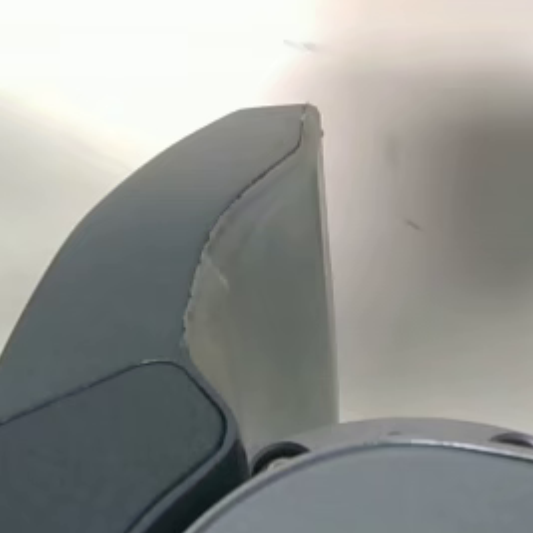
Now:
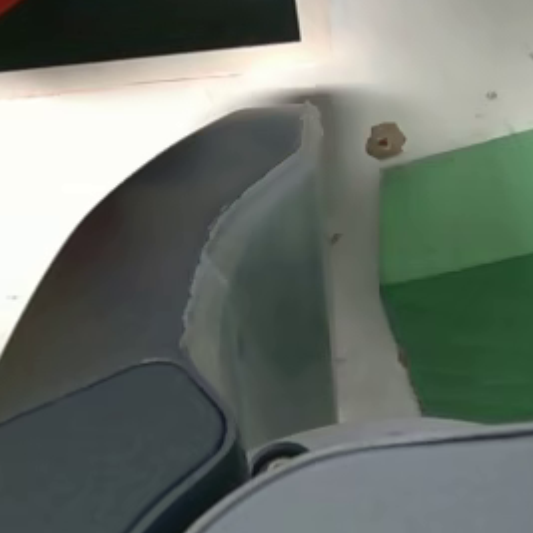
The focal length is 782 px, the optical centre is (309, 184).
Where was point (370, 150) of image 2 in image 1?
out of view
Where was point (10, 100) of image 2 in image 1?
out of view
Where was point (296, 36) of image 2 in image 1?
out of view
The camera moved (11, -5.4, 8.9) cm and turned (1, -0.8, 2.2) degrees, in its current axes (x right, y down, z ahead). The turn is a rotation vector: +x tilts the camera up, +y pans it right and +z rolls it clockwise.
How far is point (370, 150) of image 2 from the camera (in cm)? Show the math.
Match in image 1: out of view, so can't triangulate
Depth by eye ≈ 15.7 cm
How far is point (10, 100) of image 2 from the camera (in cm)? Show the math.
Match in image 1: out of view, so can't triangulate
Depth by eye ≈ 15.7 cm
